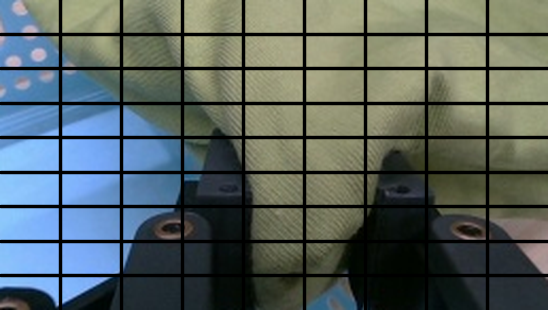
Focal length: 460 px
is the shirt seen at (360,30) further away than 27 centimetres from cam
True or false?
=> false
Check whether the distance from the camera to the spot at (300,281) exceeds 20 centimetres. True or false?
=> false
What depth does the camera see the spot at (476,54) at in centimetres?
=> 10.8 centimetres
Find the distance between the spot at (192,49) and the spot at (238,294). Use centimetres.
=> 4.9 centimetres
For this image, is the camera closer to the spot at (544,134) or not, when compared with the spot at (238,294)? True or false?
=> false
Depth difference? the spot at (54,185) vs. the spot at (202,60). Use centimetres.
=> 16.0 centimetres
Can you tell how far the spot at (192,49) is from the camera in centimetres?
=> 9.4 centimetres
